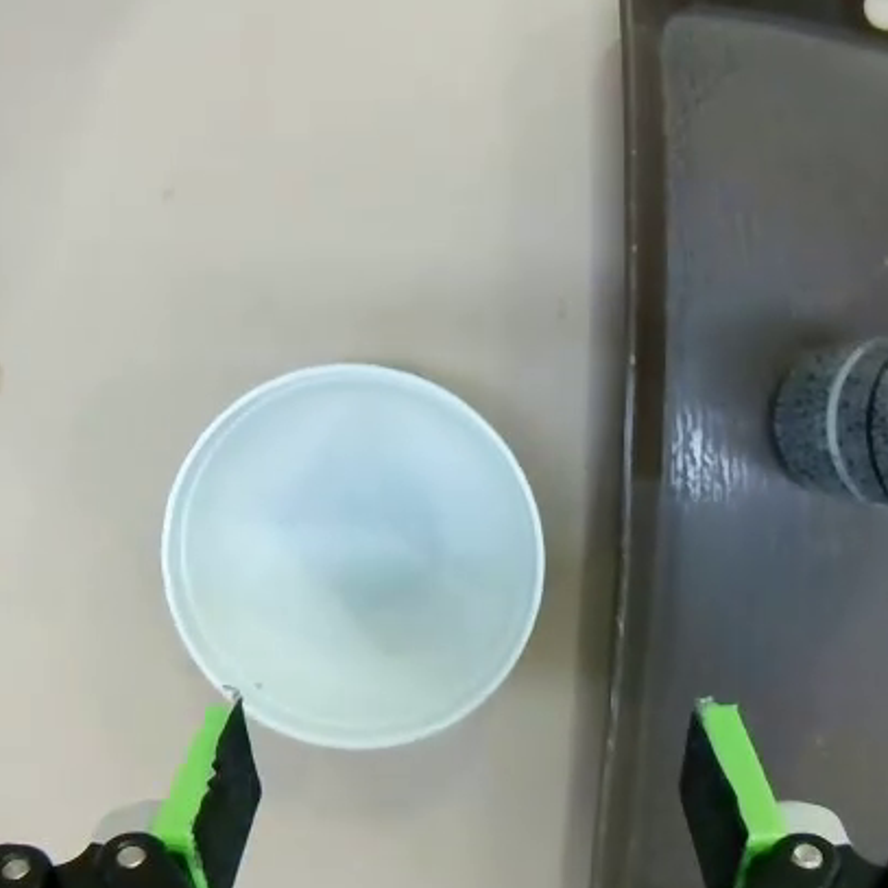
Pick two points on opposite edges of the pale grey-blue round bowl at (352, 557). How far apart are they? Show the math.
Real span ≈ 11.4 cm
Edge pixels: (162, 557), (544, 557)
Apparent span = 544 - 162 = 382 px
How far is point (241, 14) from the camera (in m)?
0.247
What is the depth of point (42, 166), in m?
0.255
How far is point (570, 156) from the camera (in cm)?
25.2
